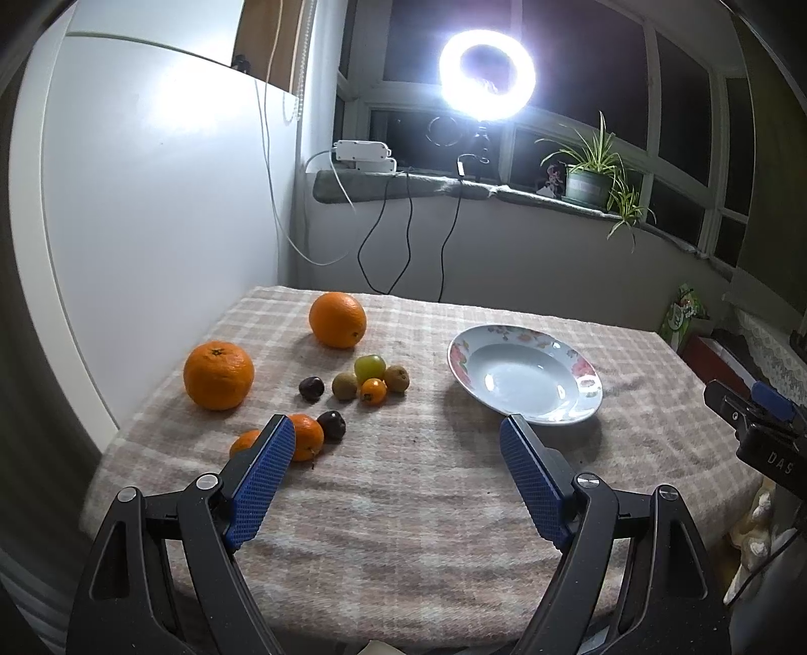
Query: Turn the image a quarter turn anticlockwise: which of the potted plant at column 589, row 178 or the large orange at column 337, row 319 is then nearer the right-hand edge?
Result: The large orange
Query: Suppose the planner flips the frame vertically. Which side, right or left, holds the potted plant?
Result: Right
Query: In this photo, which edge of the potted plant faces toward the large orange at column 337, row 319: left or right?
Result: Left
